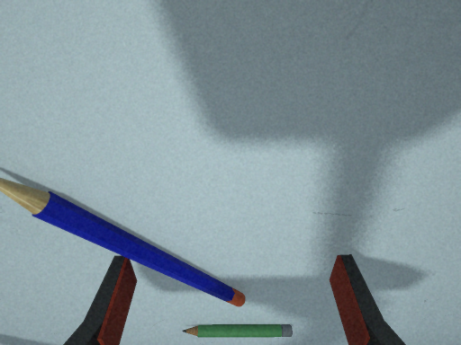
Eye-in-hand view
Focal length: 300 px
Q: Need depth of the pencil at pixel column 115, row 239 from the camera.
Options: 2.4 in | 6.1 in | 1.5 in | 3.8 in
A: 3.8 in
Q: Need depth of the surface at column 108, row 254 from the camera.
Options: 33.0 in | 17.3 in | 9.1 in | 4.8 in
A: 4.8 in
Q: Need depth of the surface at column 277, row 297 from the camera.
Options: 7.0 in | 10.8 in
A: 7.0 in
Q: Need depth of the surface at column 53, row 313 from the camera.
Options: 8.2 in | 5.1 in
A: 8.2 in
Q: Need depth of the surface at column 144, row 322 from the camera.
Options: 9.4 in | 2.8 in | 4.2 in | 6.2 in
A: 9.4 in
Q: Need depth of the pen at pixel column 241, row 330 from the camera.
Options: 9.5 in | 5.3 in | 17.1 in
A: 9.5 in
